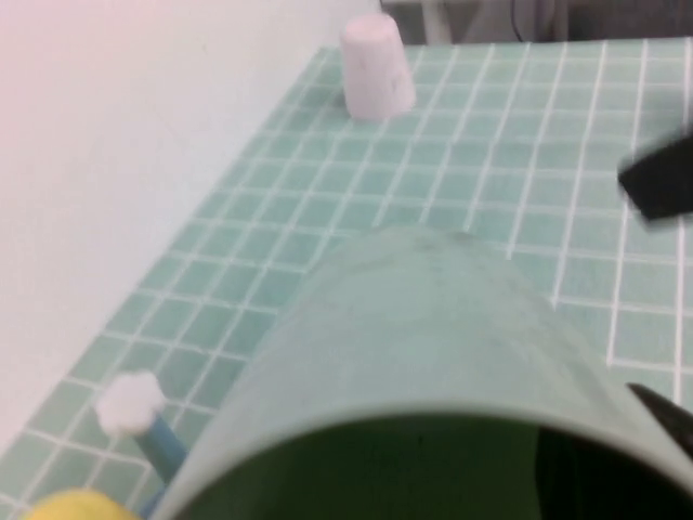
Question: Give the 3D distance separating point column 218, row 101 and point column 383, row 204.
Options: 19 millimetres | 40 millimetres | 85 millimetres | 182 millimetres
Answer: 182 millimetres

Question: What's the length of the vector from point column 261, row 209 to point column 644, row 330?
Options: 327 millimetres | 558 millimetres
Answer: 327 millimetres

Question: Tell me if point column 644, row 330 is beyond 170 millimetres from the camera.
Options: No | Yes
Answer: Yes

